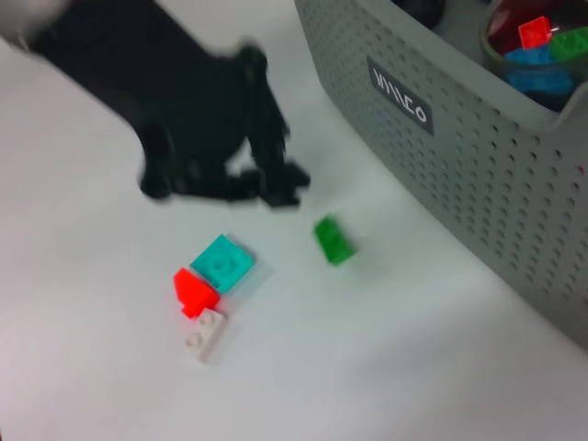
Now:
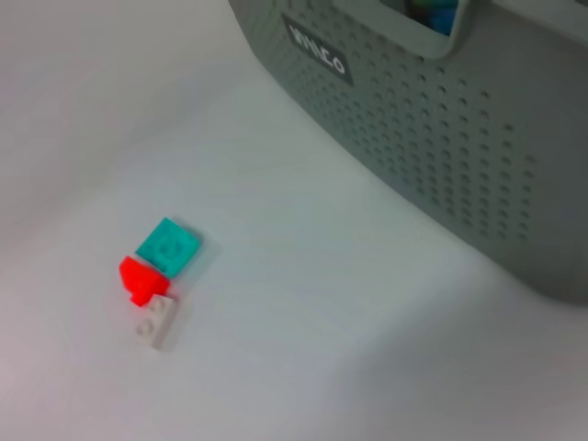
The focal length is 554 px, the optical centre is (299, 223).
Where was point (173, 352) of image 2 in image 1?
[218, 367]
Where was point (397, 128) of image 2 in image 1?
[472, 181]
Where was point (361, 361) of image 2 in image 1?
[406, 402]
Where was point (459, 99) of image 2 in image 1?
[550, 168]
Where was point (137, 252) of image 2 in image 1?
[192, 265]
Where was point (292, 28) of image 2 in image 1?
[376, 72]
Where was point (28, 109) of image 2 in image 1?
[94, 111]
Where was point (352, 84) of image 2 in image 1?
[431, 134]
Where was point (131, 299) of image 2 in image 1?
[183, 311]
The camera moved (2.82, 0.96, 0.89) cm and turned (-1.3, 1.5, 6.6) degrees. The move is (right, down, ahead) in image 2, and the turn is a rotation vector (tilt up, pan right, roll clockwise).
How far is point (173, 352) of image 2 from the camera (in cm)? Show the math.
Match in image 1: (218, 367)
Lens distortion: small
Corrected for the turn = (218, 367) rotated by (1.3, -1.5, -6.6) degrees = (220, 363)
Disparity in x = 220 − 173 = 47 px
Pixels from centre = 220 − 299 = -79 px
Depth = (focal length × move right − pixels from centre × move ahead) ÷ disparity = (554 × 2.82 − (-79) × 0.89) ÷ 47 = (1562.28 − (-70.31)) ÷ 47 = 1632.59 ÷ 47 = 34.7 cm
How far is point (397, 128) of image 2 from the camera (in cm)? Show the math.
Match in image 1: (472, 181)
Lens distortion: small
Corrected for the turn = (472, 181) rotated by (1.3, -1.5, -6.6) degrees = (450, 150)
Disparity in x = 450 − 397 = 53 px
Pixels from centre = 450 − 299 = 151 px
Depth = (focal length × move right − pixels from centre × move ahead) ÷ disparity = (554 × 2.82 − 151 × 0.89) ÷ 53 = (1562.28 − 134.39) ÷ 53 = 1427.89 ÷ 53 = 26.9 cm
